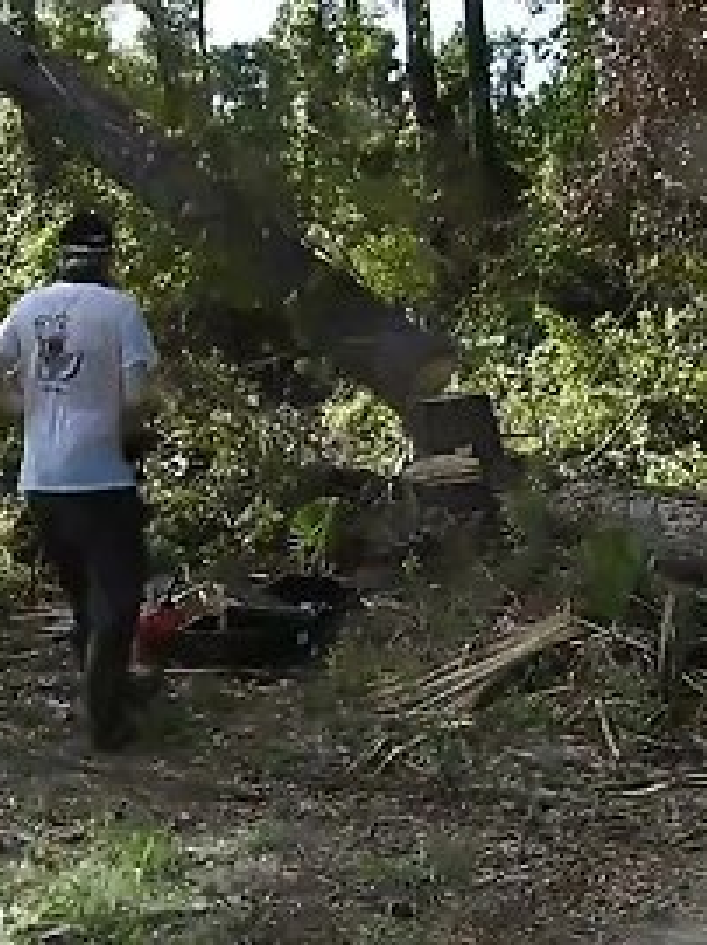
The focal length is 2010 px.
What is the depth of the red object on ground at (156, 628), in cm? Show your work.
Endpoints: (169, 600), (143, 663)
Actual size: about 24.7 cm
Apparent size = sqrt((169 - 143)^2 + (663 - 600)^2) = 68 px
Depth = focal length * actual size / apparent size = 2010 * 24.7 / 68 = 730.1 cm
